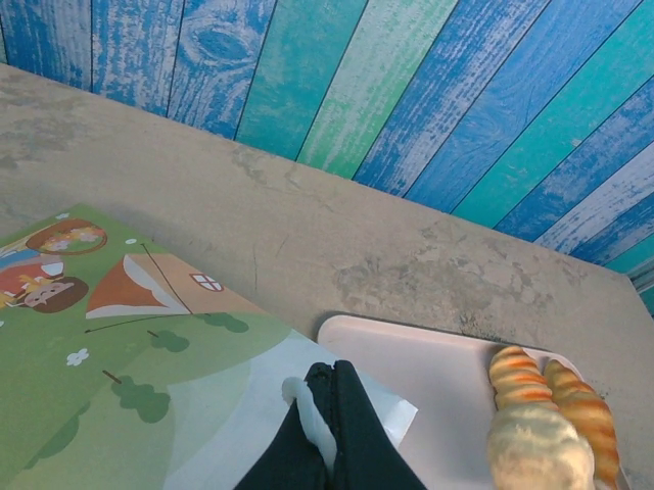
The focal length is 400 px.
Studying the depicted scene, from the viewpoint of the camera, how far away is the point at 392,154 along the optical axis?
1.974 ft

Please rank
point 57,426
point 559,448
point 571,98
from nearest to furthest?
point 57,426 < point 559,448 < point 571,98

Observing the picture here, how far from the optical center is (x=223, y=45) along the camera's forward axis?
0.481m

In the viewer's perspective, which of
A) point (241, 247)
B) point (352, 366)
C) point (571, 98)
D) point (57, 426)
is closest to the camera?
point (352, 366)

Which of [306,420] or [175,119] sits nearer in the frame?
[306,420]

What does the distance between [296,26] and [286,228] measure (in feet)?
0.784

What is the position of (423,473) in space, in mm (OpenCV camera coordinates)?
(89, 215, 374)

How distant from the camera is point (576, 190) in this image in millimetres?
658

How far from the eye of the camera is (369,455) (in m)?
0.057

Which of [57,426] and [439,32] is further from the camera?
[439,32]

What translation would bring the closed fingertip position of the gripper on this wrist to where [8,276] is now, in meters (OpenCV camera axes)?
(-0.197, -0.014, 0.146)

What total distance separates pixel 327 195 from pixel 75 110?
32.8 centimetres

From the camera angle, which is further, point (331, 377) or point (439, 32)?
point (439, 32)

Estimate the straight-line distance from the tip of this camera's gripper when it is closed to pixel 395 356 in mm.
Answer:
366

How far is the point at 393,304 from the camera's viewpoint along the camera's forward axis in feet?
1.608

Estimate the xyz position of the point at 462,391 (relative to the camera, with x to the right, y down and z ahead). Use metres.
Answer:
(0.152, 0.166, 0.451)

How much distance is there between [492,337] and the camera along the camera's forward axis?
1.726ft

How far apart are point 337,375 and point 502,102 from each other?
560mm

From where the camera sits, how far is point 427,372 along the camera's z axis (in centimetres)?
44.8

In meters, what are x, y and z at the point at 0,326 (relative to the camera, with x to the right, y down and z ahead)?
(-0.177, 0.044, 0.213)

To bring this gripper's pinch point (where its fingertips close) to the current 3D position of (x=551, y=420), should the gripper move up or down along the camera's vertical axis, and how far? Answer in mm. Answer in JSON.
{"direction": "down", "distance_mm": 77}

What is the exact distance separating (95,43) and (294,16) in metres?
0.243

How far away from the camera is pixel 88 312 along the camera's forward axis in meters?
0.225

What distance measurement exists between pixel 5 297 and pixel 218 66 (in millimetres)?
375

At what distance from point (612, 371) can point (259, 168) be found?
592 mm

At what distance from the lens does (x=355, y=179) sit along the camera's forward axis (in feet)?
2.080

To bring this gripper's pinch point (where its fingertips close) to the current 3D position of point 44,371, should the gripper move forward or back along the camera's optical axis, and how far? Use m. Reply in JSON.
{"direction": "forward", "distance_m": 0.099}
